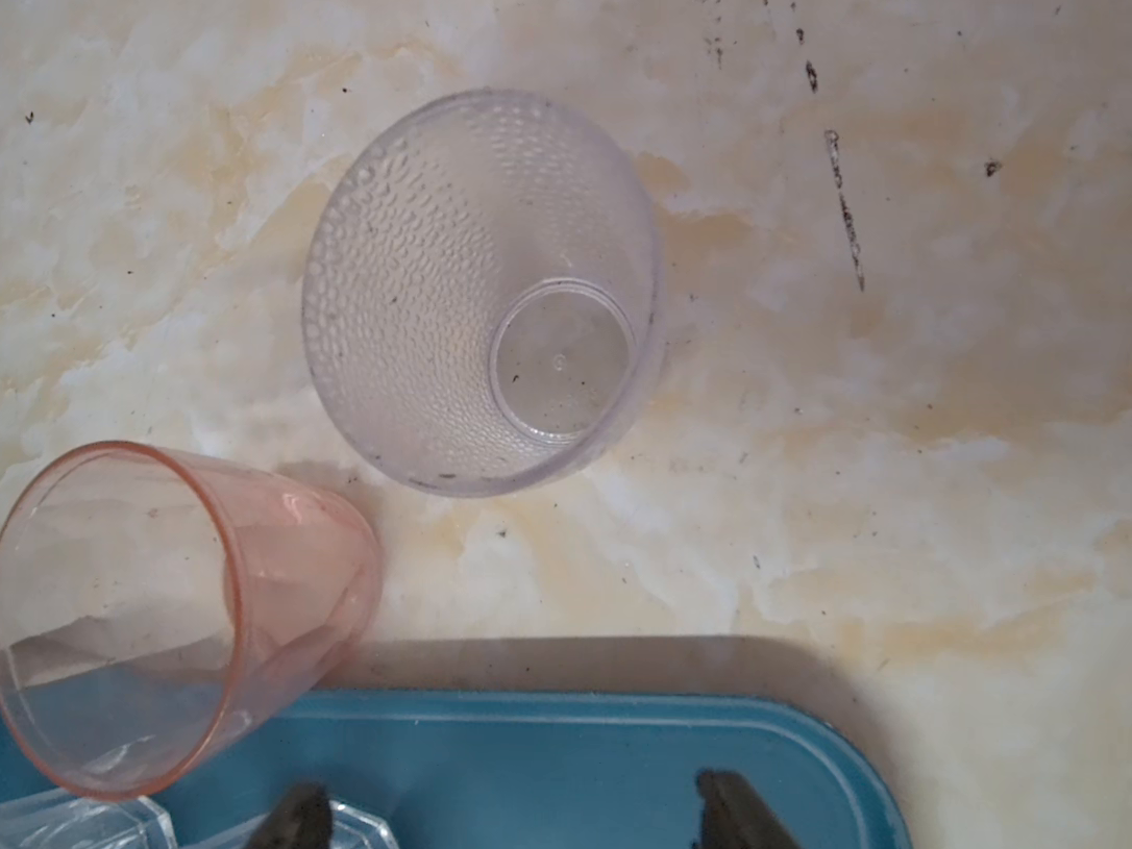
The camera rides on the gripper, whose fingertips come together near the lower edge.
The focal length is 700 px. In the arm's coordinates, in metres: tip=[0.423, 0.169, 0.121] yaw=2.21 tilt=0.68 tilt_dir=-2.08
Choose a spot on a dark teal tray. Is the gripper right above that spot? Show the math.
Dark teal tray: at (538, 801)
Going straight down, the gripper lands at: (622, 705)
Gap right in the image ~ -0.026 m
Gap up in the image ~ -0.028 m
Image right, in the arm's axes = (cos(yaw), sin(yaw)) = (cos(2.21), sin(2.21)) = (-0.597, 0.803)
Image up, in the arm's axes = (-sin(yaw), cos(yaw)) = (-0.803, -0.597)
Move = gap right * image right + gap up * image up = -0.026 * (-0.597, 0.803) + (-0.028) * (-0.803, -0.597) = (0.038, -0.004) m
Goal = tip + move = (0.423, 0.169) + (0.038, -0.004) = (0.461, 0.165) m
Distance to move = sqrt(0.038**2 + (-0.004)**2) = 0.038 m
Lined up (within 0.02 m)? 0.038 >= 0.02, so no
